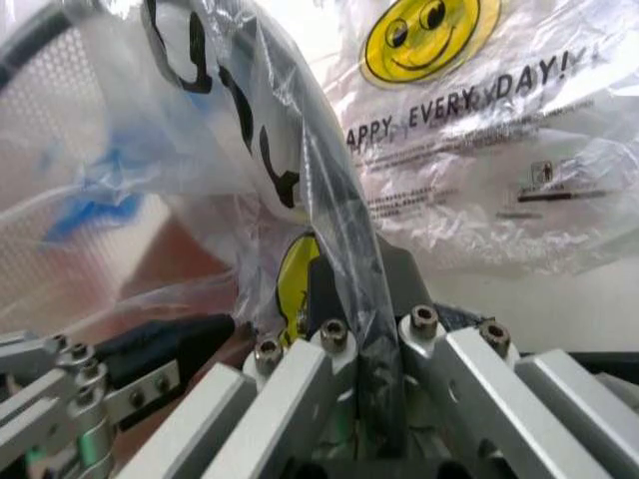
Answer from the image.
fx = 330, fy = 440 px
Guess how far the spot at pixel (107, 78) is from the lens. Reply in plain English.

It's about 13.3 cm away.

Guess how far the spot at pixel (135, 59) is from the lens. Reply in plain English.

It's about 12.4 cm away.

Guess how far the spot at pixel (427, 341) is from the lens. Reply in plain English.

It's about 8.8 cm away.

